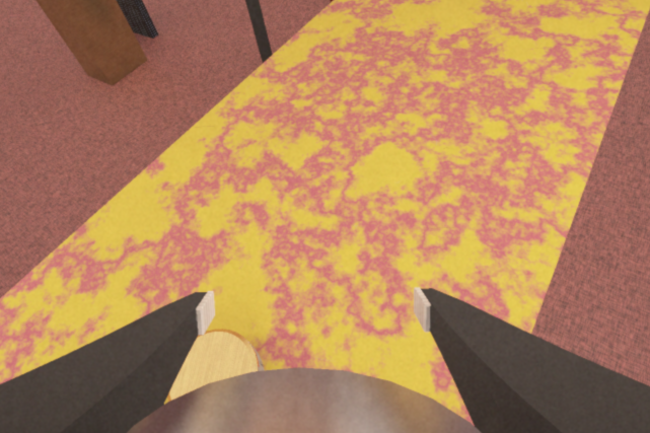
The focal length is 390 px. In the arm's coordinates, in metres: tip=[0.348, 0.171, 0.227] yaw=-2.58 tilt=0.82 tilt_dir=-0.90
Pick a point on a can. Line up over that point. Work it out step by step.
Can: at (215, 361)
Where the gripper would land if it went straight down: (352, 414)
Error right in the image ≈ -0.121 m
Error up in the image ≈ 0.041 m
Image right, in the arm's axes = (cos(yaw), sin(yaw)) = (cos(-2.58), sin(-2.58)) = (-0.846, -0.533)
Image up, in the arm's axes = (-sin(yaw), cos(yaw)) = (0.533, -0.846)
Move = error right × image right + error up × image up = -0.121 × (-0.846, -0.533) + 0.041 × (0.533, -0.846) = (0.124, 0.030) m
Target = tip + move = (0.348, 0.171) + (0.124, 0.030) = (0.472, 0.201) m
Length of the move = √(0.124² + 0.030²) = 0.128 m
Lined up to begin with (within 0.02 m)? 0.128 ≥ 0.02, so no
